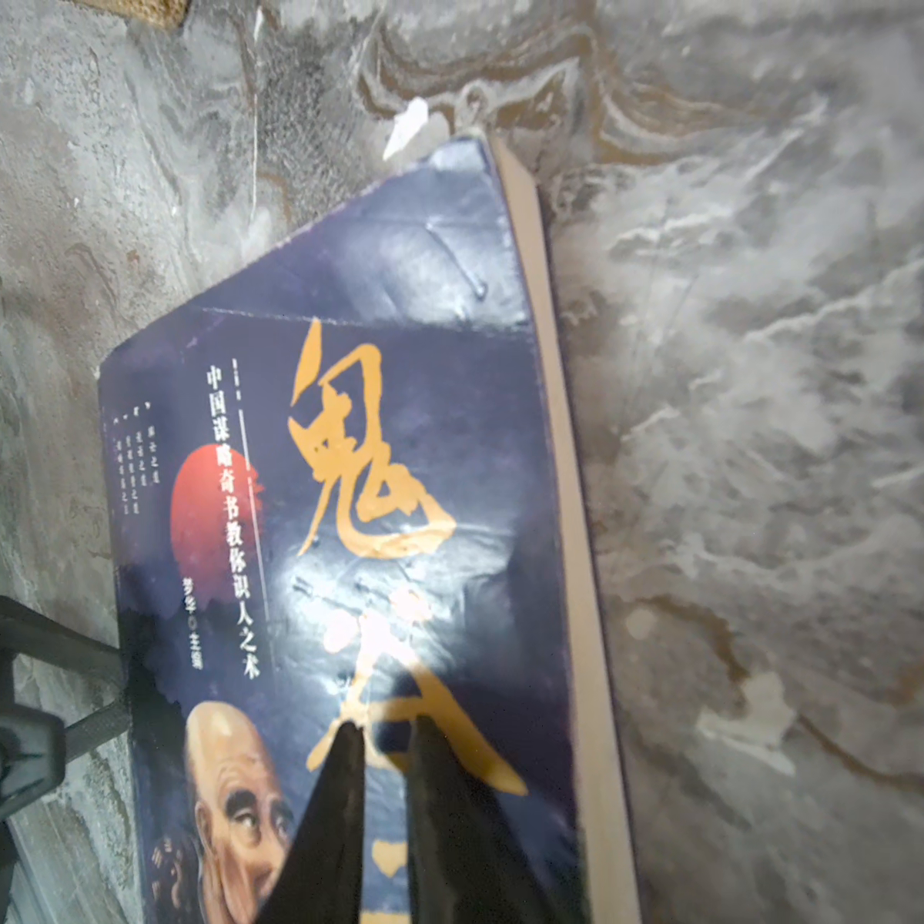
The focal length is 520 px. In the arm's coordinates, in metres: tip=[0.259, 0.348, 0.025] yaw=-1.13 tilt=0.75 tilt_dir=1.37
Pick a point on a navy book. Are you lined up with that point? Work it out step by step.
Navy book: at (346, 511)
Going straight down, the gripper lands at: (397, 751)
Offset right in the picture ≈ -0.011 m
Offset up in the picture ≈ 0.040 m
Picture right, in the arm's axes = (cos(yaw), sin(yaw)) = (cos(-1.13), sin(-1.13)) = (0.427, -0.904)
Picture up, in the arm's axes = (-sin(yaw), cos(yaw)) = (0.904, 0.427)
Move = offset right × picture right + offset up × picture up = -0.011 × (0.427, -0.904) + 0.040 × (0.904, 0.427) = (0.031, 0.027) m
Goal = tip + move = (0.259, 0.348) + (0.031, 0.027) = (0.290, 0.375) m
Distance to move = √(0.031² + 0.027²) = 0.041 m
Lined up (within 0.02 m)? 0.041 ≥ 0.02, so no
